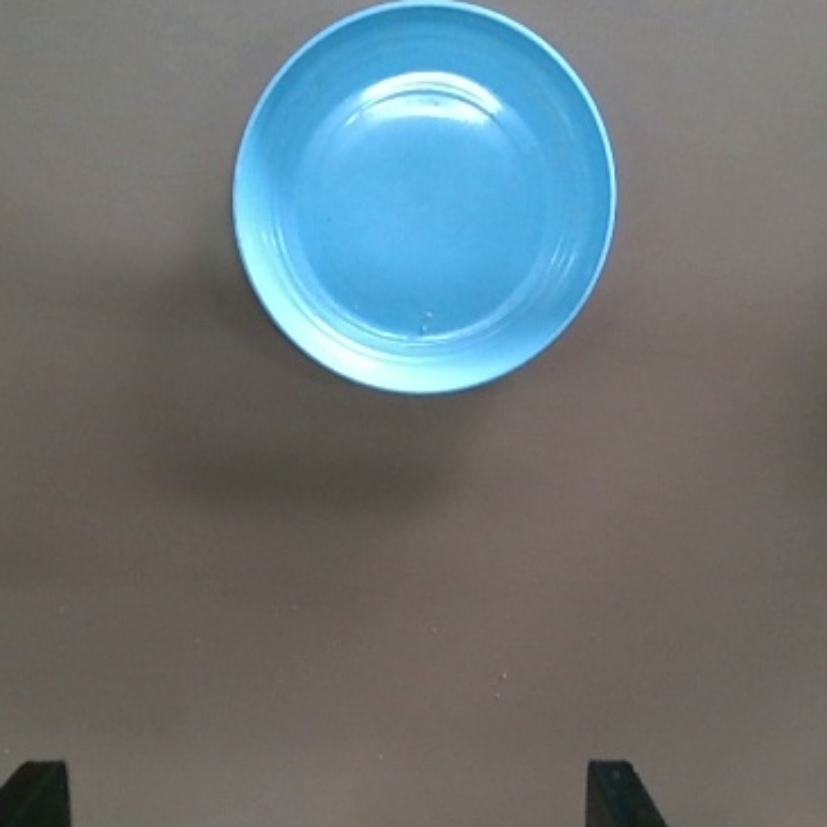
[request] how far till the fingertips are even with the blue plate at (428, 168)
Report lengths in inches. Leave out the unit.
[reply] 12.6
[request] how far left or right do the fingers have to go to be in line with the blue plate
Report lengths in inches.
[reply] right: 1.2
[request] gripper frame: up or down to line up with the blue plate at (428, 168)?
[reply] up
